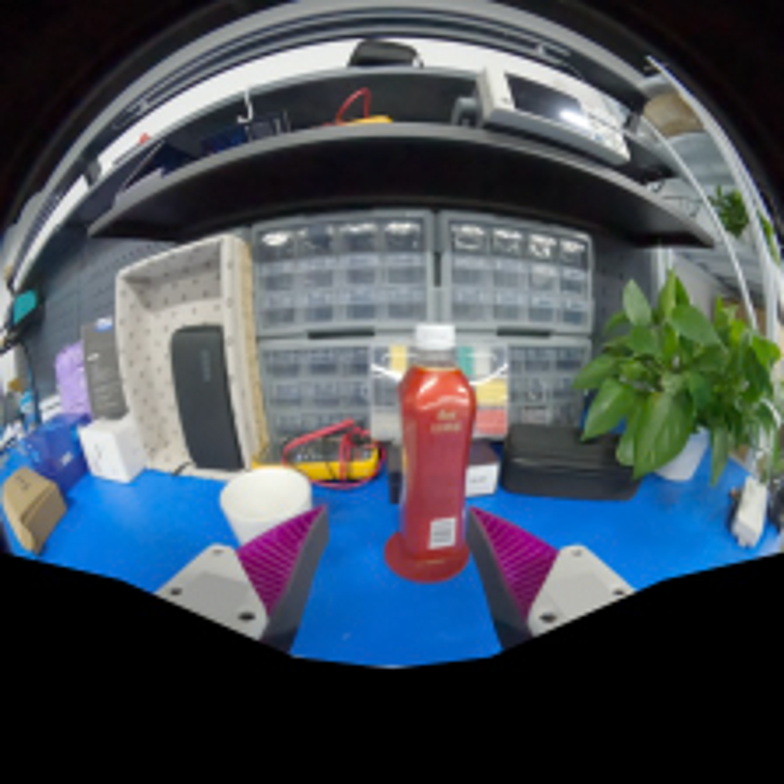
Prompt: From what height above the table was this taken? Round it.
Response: 0.24 m

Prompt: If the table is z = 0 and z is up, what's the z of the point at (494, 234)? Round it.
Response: 0.35 m

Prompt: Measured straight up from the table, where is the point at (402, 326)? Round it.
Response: 0.21 m

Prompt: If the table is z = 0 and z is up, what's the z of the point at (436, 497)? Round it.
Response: 0.09 m

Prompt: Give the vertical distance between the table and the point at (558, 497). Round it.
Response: 0.00 m

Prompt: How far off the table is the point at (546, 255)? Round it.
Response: 0.33 m

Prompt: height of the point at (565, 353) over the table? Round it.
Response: 0.17 m

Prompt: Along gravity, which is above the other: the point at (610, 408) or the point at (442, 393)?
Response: the point at (442, 393)

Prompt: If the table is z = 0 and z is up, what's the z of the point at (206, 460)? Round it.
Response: 0.03 m

